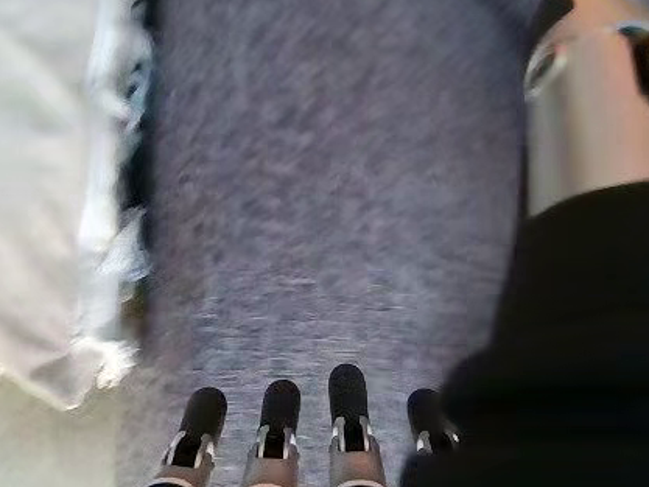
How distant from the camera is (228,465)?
0.831 feet

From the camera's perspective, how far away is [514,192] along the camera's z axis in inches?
18.50

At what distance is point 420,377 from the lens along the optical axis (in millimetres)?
349

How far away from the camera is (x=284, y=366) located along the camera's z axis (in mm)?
278

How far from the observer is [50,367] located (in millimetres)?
253

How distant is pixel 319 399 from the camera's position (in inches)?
11.35

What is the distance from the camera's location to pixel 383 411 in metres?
0.322

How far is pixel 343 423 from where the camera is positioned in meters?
0.140

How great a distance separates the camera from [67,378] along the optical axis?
0.840 ft
